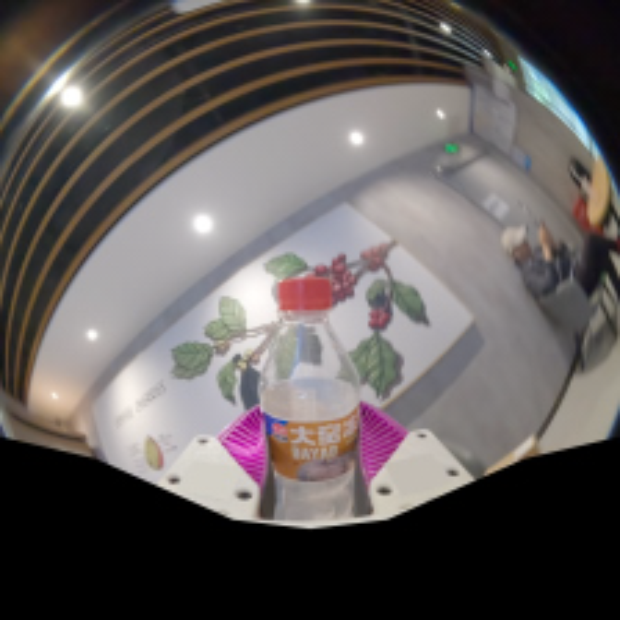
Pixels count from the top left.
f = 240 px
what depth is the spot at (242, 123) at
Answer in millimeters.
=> 1110
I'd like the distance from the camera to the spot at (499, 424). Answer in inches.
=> 35.4
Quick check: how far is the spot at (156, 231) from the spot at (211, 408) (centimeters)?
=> 115.6
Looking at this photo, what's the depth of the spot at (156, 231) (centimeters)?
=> 126.8
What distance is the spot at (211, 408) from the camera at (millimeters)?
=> 1242
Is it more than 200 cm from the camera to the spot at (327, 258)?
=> Nope.
